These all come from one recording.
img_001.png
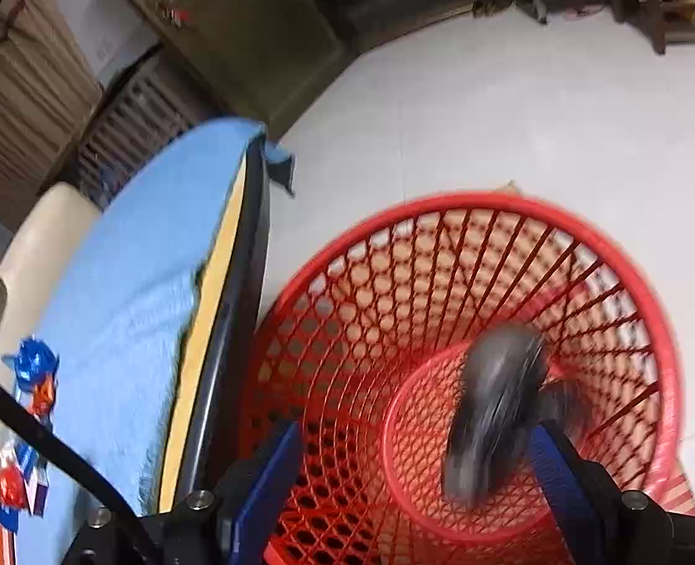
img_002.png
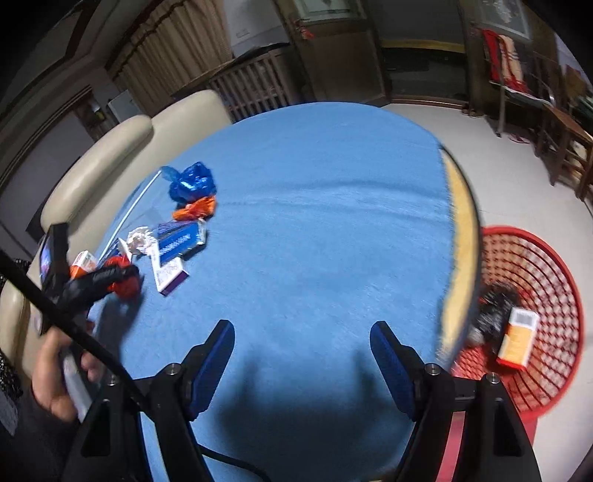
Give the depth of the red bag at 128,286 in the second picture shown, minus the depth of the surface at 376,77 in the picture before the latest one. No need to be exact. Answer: -1560 mm.
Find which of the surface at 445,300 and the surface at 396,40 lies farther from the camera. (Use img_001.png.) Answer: The surface at 396,40.
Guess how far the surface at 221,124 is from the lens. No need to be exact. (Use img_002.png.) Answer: 842 mm.
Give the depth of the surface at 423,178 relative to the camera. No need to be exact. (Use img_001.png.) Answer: 1151 mm.
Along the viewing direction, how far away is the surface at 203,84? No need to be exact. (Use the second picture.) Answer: 1667 mm.
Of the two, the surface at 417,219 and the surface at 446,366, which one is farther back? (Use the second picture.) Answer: The surface at 417,219.
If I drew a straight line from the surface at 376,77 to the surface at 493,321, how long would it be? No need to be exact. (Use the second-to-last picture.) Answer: 1910 mm.
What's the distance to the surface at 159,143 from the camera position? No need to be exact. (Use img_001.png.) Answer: 1979 mm.
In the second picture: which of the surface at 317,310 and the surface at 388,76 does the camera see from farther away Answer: The surface at 388,76.
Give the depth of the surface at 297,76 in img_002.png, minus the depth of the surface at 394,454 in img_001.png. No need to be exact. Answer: 1295 mm.
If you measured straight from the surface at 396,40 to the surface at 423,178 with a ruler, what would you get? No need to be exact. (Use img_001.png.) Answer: 1554 mm.
